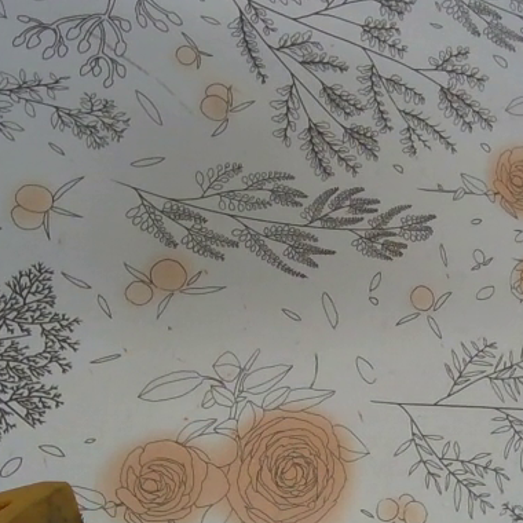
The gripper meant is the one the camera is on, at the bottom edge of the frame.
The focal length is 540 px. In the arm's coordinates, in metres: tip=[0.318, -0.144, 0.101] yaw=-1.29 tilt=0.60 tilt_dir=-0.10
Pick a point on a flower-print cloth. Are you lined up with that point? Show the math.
Flower-print cloth: pixel (336, 270)
Where the gripper would land, going straight down: (272, 438)
Error right in the picture ≈ 0.023 m
Error up in the picture ≈ 0.058 m
Picture right, in the arm's axes = (cos(yaw), sin(yaw)) = (cos(-1.29), sin(-1.29)) = (0.277, -0.961)
Picture up, in the arm's axes = (-sin(yaw), cos(yaw)) = (0.961, 0.277)
Move = error right · picture right + error up · picture up = 0.023 · (0.277, -0.961) + 0.058 · (0.961, 0.277) = (0.062, -0.006) m
Target = tip + move = (0.318, -0.144) + (0.062, -0.006) = (0.380, -0.150) m
Distance to move = √(0.062² + (-0.006)²) = 0.062 m
Lined up (within 0.02 m)? 0.062 ≥ 0.02, so no
